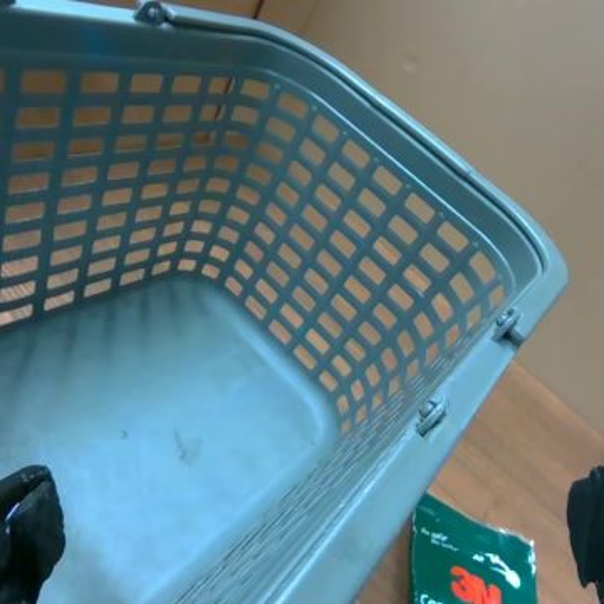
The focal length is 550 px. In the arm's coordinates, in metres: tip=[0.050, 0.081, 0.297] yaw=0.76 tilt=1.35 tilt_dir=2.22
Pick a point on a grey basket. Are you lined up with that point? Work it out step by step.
Grey basket: at (291, 220)
Going straight down, the gripper lands: below the picture
Error right in the picture ≈ 0.052 m
Error up in the picture ≈ 0.359 m
Picture right, in the arm's axes = (cos(yaw), sin(yaw)) = (cos(0.76), sin(0.76)) = (0.725, 0.689)
Picture up, in the arm's axes = (-sin(yaw), cos(yaw)) = (-0.689, 0.725)
Move = error right × picture right + error up × picture up = 0.052 × (0.725, 0.689) + 0.359 × (-0.689, 0.725) = (-0.210, 0.296) m
Goal = tip + move = (0.050, 0.081) + (-0.210, 0.296) = (-0.160, 0.377) m
Length of the move = √((-0.210)² + 0.296²) = 0.363 m
Lined up (within 0.02 m)? 0.363 ≥ 0.02, so no
